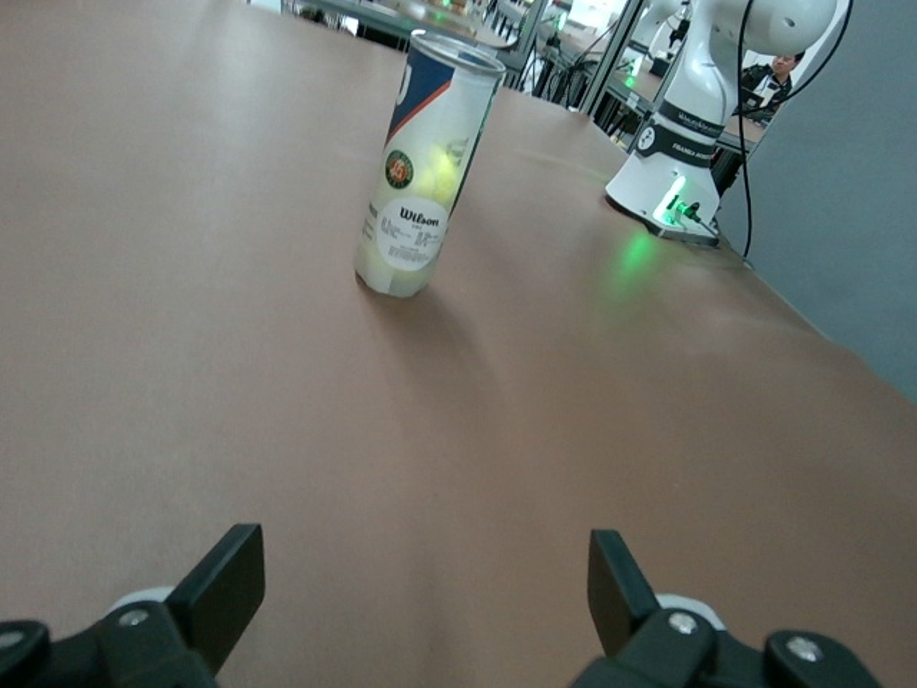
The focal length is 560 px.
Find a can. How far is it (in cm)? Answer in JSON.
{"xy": [450, 82], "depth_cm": 40.0}
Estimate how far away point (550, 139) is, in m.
1.187
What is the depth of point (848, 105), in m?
0.872
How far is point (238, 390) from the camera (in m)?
0.371
